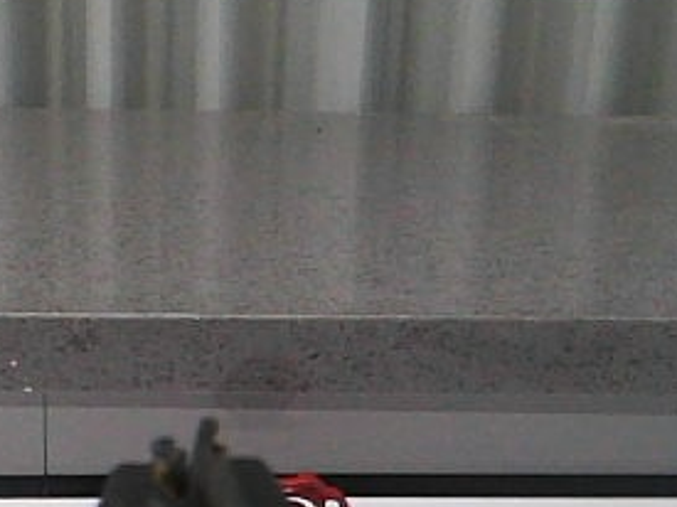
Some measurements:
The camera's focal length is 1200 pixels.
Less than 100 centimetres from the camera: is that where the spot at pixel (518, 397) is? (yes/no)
Yes.
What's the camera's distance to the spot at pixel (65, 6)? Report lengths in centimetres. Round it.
Looks like 112 centimetres.
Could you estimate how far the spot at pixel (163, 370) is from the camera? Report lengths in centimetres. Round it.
Roughly 58 centimetres from the viewpoint.
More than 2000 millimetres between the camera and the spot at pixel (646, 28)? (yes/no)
No.
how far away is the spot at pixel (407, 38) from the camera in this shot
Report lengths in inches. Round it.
The spot at pixel (407, 38) sits about 47 inches away.
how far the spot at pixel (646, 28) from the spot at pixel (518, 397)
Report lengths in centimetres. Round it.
Estimated: 71 centimetres.
